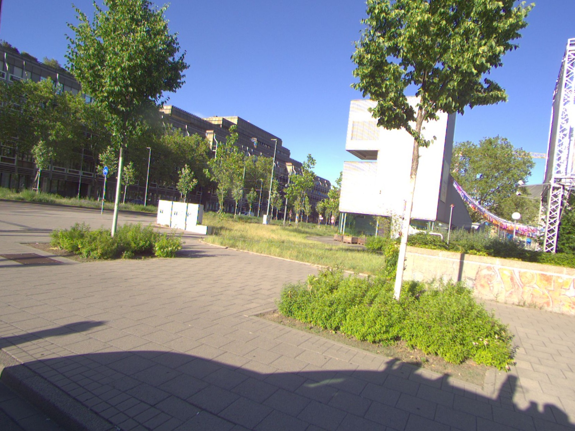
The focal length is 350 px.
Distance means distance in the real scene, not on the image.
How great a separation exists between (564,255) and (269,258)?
9.85 m

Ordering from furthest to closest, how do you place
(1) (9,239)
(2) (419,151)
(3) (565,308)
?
(1) (9,239)
(3) (565,308)
(2) (419,151)

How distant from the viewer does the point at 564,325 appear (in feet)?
19.7

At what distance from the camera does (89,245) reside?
25.6ft

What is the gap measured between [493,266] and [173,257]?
24.7ft

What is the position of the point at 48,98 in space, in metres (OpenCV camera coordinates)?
(-33.21, -15.61, 51.80)

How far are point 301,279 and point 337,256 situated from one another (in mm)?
5588

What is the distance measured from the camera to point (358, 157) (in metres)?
38.5

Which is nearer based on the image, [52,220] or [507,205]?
[52,220]

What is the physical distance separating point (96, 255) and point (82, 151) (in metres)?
70.7

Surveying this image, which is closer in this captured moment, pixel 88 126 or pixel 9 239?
pixel 9 239

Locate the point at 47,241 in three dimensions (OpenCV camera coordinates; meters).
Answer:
(-6.29, 0.67, 9.65)

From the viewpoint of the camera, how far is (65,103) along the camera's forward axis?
55752mm

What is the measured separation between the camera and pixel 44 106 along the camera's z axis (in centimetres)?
6254

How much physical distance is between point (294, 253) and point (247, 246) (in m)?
1.84

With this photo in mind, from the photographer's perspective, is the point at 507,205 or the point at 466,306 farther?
the point at 507,205

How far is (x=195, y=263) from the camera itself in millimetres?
8526

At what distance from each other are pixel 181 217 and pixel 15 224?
765cm

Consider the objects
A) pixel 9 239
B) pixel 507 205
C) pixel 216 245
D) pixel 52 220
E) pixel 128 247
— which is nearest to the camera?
pixel 128 247

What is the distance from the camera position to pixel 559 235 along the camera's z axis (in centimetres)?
1351

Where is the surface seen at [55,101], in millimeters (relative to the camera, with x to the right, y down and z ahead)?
(-33515, -15779, 53691)

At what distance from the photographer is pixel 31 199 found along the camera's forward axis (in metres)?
27.4

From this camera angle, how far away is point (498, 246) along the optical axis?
545 inches
